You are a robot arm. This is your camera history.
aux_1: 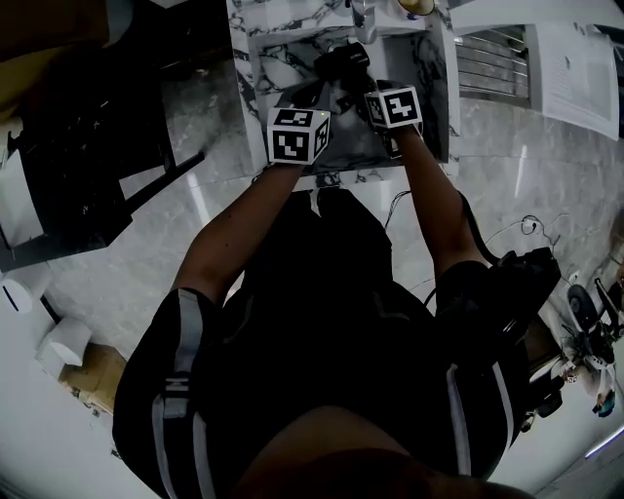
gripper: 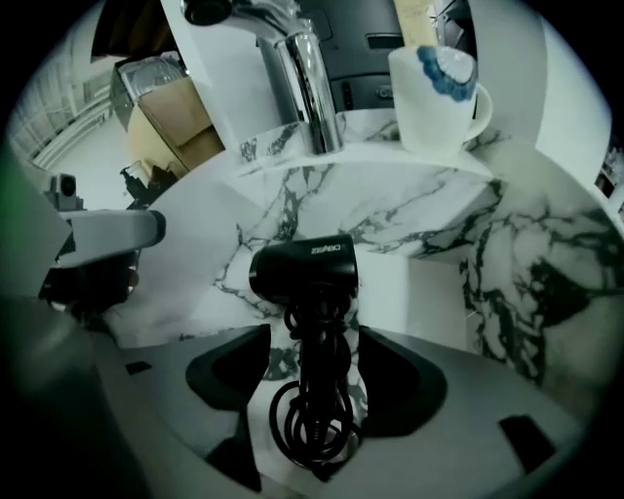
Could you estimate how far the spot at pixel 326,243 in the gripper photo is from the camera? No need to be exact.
Approximately 14 cm.
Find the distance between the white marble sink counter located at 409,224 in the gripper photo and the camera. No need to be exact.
14 cm from the camera.
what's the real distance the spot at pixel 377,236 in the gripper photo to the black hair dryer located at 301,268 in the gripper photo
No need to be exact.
Close to 11 cm.
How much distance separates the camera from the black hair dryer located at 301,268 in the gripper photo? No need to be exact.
Looks like 14 cm.
